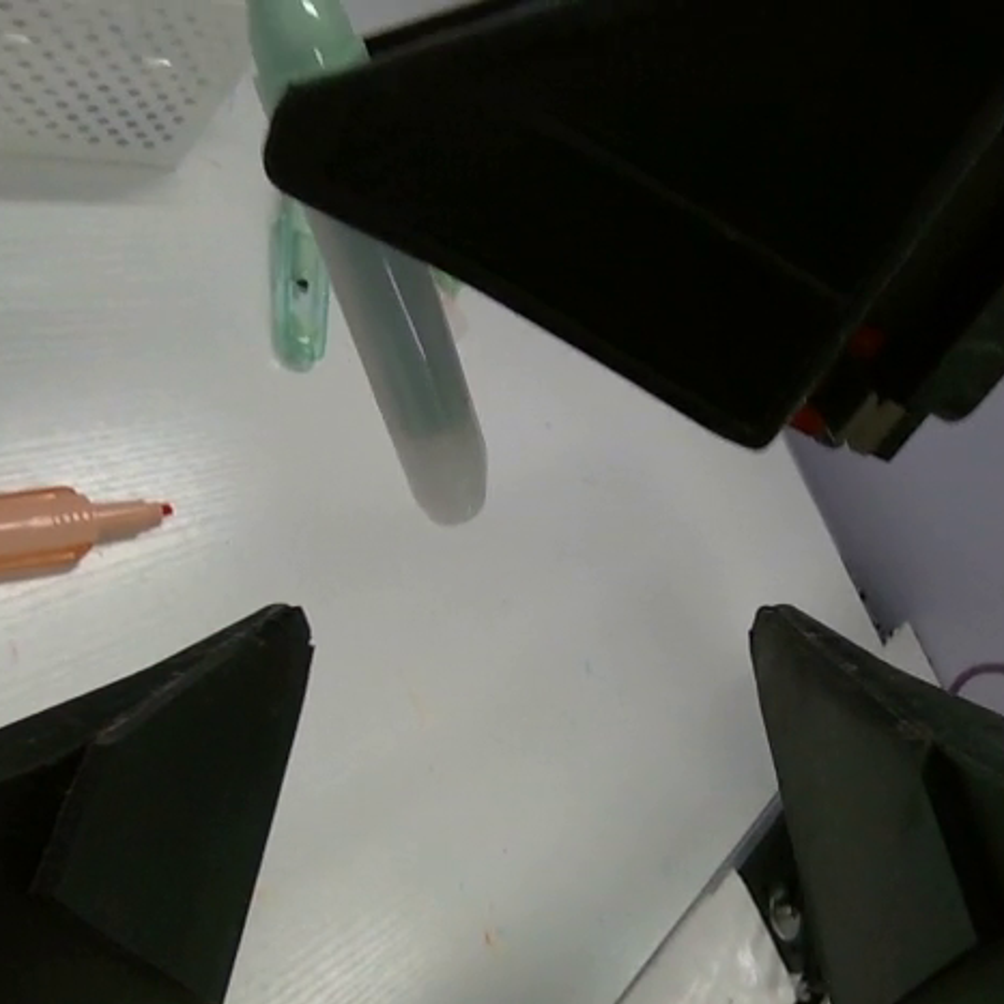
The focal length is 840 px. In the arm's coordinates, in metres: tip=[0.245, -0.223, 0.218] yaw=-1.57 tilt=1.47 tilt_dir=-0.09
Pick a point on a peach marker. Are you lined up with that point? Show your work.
Peach marker: pixel (26, 532)
Where the gripper would land if lowered straight down: (118, 816)
Offset right in the image ≈ -0.057 m
Offset up in the image ≈ 0.080 m
Image right, in the arm's axes = (cos(yaw), sin(yaw)) = (cos(-1.57), sin(-1.57)) = (0.001, -1.000)
Image up, in the arm's axes = (-sin(yaw), cos(yaw)) = (1.000, 0.001)
Move = offset right · image right + offset up · image up = -0.057 · (0.001, -1.000) + 0.080 · (1.000, 0.001) = (0.080, 0.057) m
New position = tip + move = (0.245, -0.223) + (0.080, 0.057) = (0.325, -0.166) m
Distance to move = √(0.080² + 0.057²) = 0.098 m
Lined up (within 0.02 m)? 0.098 ≥ 0.02, so no
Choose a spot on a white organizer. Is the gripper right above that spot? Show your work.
White organizer: pixel (93, 80)
Where the gripper would land if lowered straight down: (118, 816)
Offset right in the image ≈ -0.094 m
Offset up in the image ≈ 0.245 m
Image right, in the arm's axes = (cos(yaw), sin(yaw)) = (cos(-1.57), sin(-1.57)) = (0.001, -1.000)
Image up, in the arm's axes = (-sin(yaw), cos(yaw)) = (1.000, 0.001)
Move = offset right · image right + offset up · image up = -0.094 · (0.001, -1.000) + 0.245 · (1.000, 0.001) = (0.245, 0.094) m
New position = tip + move = (0.245, -0.223) + (0.245, 0.094) = (0.490, -0.129) m
Distance to move = √(0.245² + 0.094²) = 0.262 m
Lined up (within 0.02 m)? 0.262 ≥ 0.02, so no
